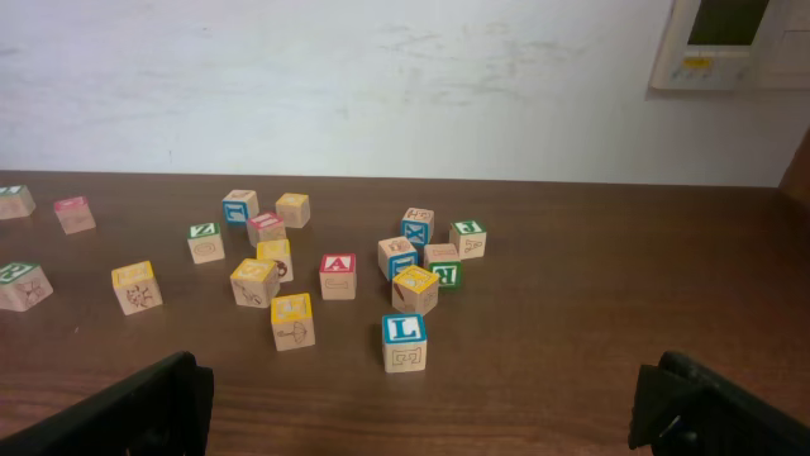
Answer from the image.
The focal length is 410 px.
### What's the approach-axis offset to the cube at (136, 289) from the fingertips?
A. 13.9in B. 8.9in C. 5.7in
B.

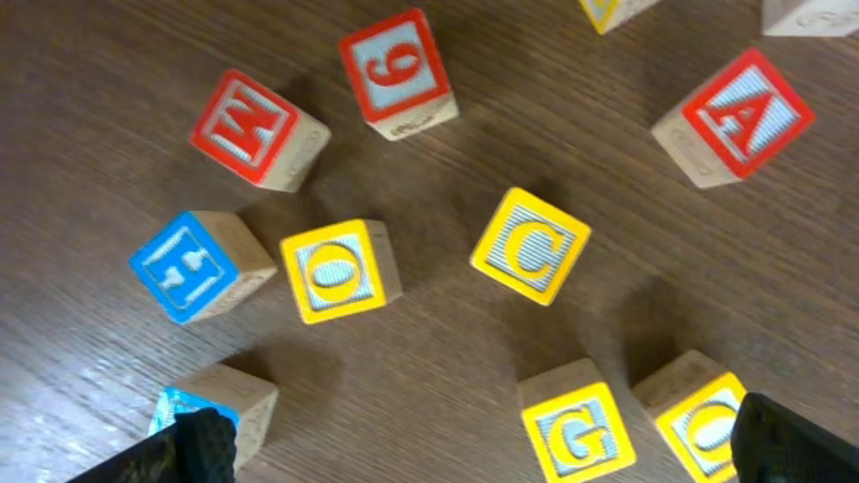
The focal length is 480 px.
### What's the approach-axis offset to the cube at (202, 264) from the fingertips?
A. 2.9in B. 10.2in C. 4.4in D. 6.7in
A.

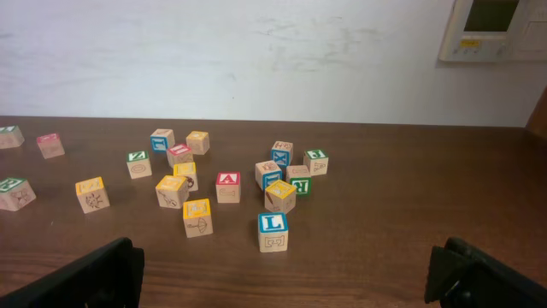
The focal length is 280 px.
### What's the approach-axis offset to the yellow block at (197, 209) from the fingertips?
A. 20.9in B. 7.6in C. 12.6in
B.

